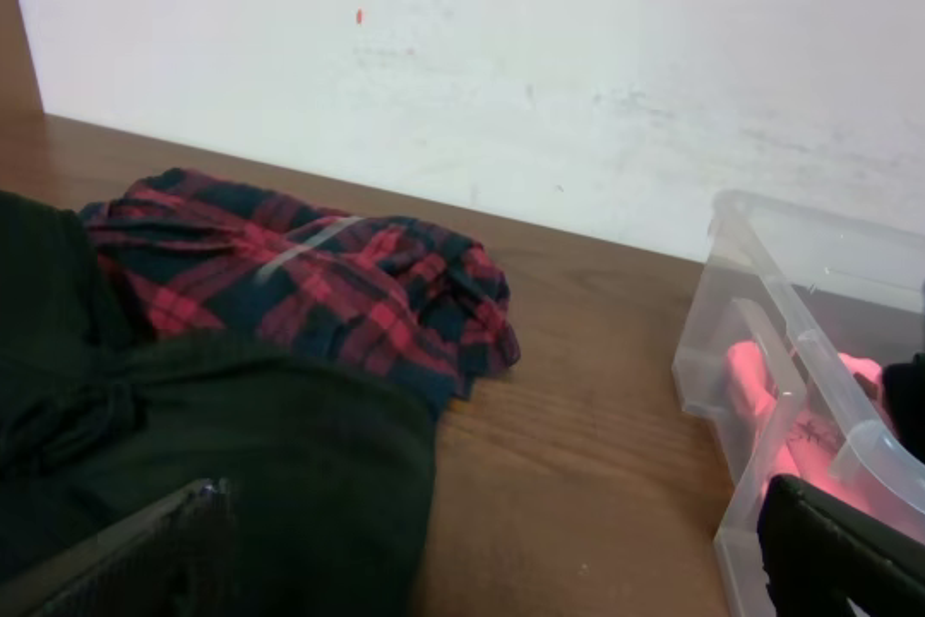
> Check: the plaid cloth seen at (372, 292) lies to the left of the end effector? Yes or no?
yes
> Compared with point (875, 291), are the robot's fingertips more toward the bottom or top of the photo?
bottom
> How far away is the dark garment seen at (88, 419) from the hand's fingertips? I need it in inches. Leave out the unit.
7.4
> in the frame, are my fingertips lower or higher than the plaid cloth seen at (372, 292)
lower
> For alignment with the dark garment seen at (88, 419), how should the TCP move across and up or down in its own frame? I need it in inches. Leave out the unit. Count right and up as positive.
[-5.9, -2.3]
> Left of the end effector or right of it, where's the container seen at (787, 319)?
right
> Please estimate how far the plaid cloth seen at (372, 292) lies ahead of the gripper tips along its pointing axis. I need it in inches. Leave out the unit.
8.5
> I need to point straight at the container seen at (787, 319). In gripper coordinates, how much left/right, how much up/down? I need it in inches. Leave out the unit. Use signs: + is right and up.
[5.4, -1.6]
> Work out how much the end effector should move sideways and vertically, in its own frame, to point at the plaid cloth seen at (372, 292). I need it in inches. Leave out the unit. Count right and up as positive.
[-2.5, -2.3]
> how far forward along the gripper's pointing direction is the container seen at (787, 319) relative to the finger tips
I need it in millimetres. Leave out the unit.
151
